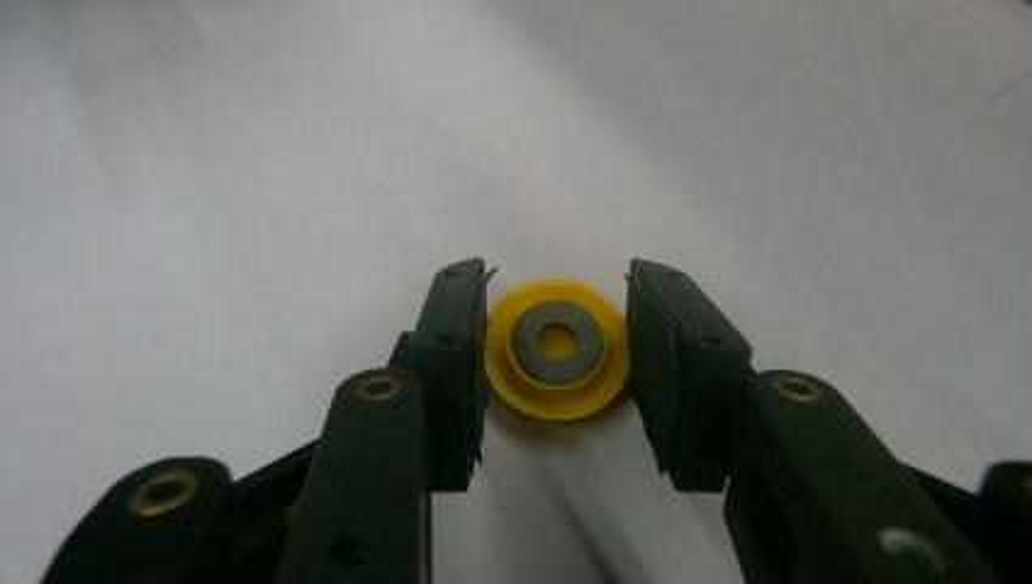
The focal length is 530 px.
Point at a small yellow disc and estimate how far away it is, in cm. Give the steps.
Pixel: (556, 397)
Edges: (557, 278), (557, 419)
Size in pixels = 419 − 278 = 141 px
Actual size ≈ 2.5 cm
Depth = focal length × actual size / size in pixels = 530 × 2.5 / 141 = 9.4 cm
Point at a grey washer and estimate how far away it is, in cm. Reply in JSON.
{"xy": [536, 349], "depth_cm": 9.0}
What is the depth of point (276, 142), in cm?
13.9
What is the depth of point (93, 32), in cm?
15.8
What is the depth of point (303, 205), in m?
0.129
